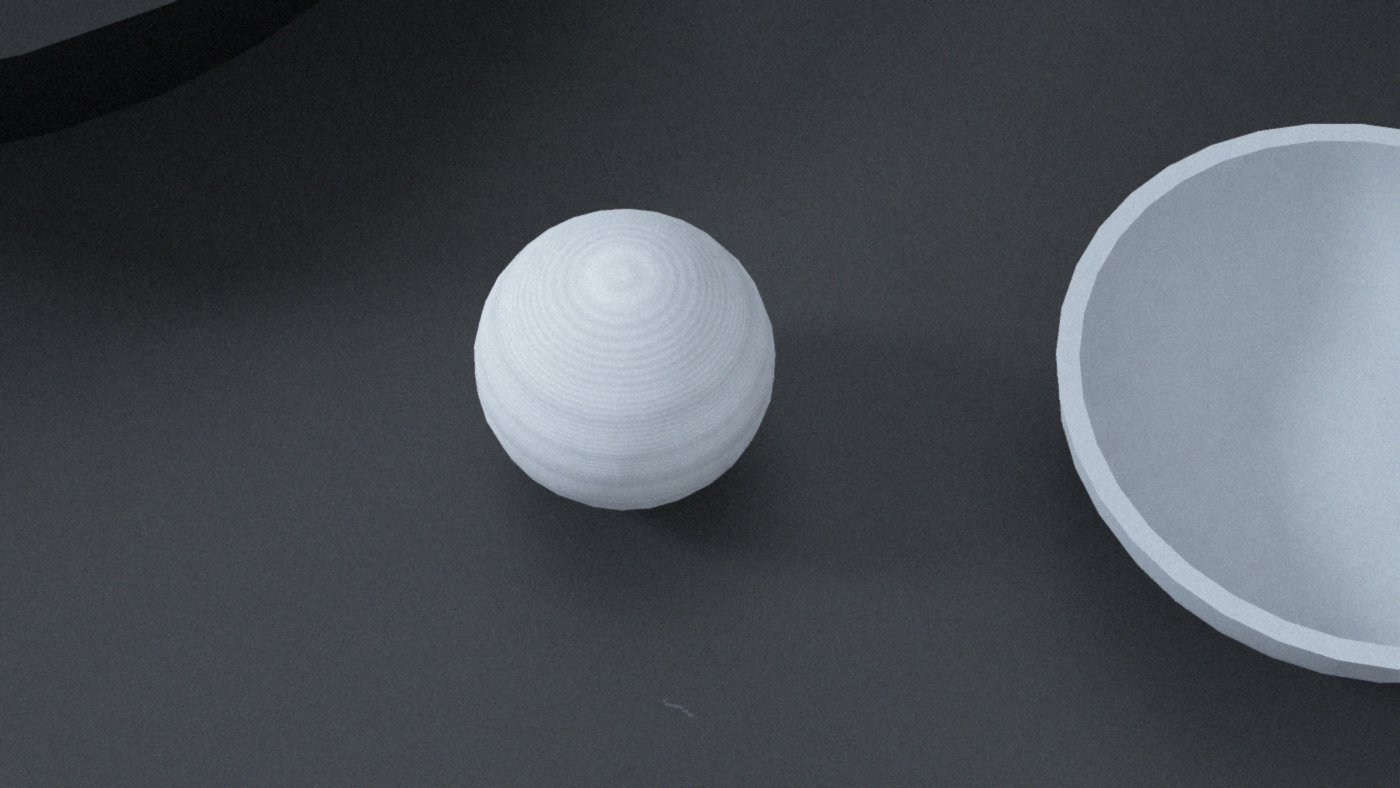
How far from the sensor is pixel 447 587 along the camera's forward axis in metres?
0.33

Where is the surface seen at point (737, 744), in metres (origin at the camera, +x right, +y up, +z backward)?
(0.005, -0.045, -0.316)

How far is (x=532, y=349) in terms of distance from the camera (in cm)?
30.6

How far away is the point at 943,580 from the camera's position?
328mm

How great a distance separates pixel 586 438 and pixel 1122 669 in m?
0.08

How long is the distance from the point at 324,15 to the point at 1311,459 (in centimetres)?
16.5

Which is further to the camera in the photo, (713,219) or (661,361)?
(713,219)

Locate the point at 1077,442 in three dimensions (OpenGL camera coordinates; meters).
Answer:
(0.048, -0.006, -0.311)

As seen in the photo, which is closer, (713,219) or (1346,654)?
(1346,654)

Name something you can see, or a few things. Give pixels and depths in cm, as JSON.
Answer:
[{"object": "ball", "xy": [624, 359], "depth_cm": 30.3}]

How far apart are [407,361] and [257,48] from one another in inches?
2.50

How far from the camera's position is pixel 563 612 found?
0.33m

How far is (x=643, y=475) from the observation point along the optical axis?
0.31 meters

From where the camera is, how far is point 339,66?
37.5 centimetres

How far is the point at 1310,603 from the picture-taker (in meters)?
0.32

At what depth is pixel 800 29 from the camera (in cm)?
37.9

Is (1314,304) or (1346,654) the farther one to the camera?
(1314,304)
